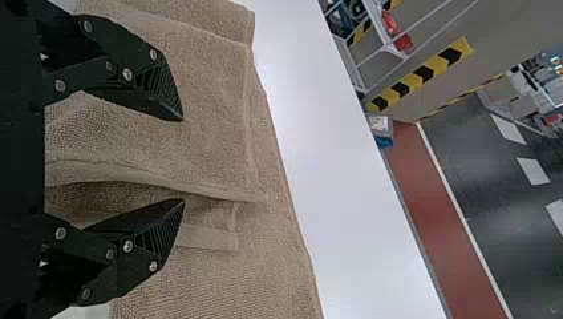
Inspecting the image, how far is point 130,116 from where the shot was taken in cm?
22.3

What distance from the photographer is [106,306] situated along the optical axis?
0.180 metres

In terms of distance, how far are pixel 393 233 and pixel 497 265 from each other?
3079mm

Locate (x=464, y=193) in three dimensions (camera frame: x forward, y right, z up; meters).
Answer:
(2.969, 1.849, -0.364)

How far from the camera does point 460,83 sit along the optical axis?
7.398ft

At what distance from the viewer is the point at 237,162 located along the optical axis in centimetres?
26.6

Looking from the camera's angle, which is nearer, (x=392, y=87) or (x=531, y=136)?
(x=392, y=87)

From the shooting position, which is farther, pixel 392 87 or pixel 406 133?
pixel 406 133

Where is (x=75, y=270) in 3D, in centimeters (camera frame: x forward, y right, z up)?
(12.3, -9.1, -4.8)

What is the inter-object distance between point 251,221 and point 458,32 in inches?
84.17

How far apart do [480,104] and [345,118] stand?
6.388 meters

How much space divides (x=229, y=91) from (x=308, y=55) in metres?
0.230

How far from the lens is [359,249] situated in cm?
34.5

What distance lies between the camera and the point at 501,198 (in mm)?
3719

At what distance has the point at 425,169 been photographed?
2.613m

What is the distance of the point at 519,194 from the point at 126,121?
5.631m

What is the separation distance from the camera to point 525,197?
14.801 ft

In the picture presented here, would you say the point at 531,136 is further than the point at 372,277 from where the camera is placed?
Yes

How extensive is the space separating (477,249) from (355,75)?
1901 millimetres

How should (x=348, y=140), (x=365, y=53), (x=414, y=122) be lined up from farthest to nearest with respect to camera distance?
1. (x=414, y=122)
2. (x=365, y=53)
3. (x=348, y=140)

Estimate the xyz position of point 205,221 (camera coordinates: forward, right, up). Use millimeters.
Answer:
(233, -65, -51)

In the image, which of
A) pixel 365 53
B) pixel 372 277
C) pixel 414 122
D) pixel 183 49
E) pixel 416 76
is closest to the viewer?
pixel 183 49

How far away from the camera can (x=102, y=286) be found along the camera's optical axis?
4.95 inches
